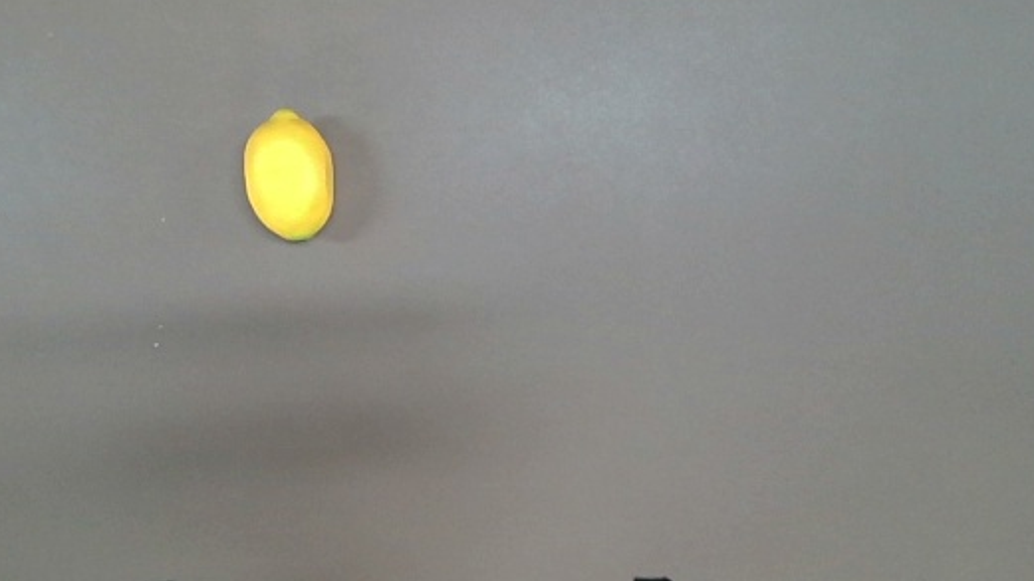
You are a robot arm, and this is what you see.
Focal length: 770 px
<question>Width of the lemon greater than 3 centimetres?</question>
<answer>yes</answer>
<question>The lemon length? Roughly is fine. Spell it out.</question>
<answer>nine centimetres</answer>
